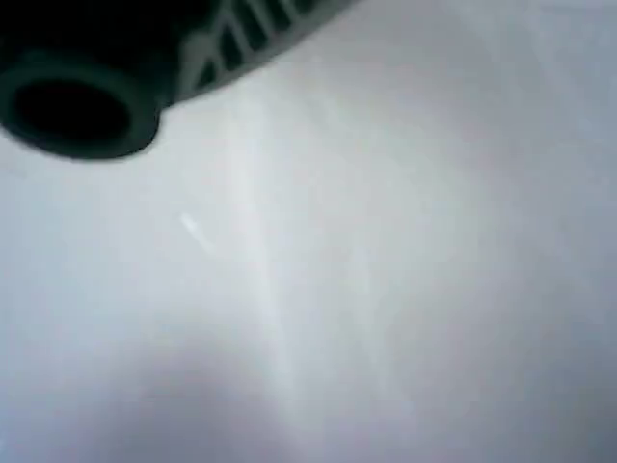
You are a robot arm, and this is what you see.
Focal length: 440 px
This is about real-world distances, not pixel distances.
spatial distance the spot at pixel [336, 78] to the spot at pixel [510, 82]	2.4 in.
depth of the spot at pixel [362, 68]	6.2 in.
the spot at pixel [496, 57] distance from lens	6.1 in.
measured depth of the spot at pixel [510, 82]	6.2 in.
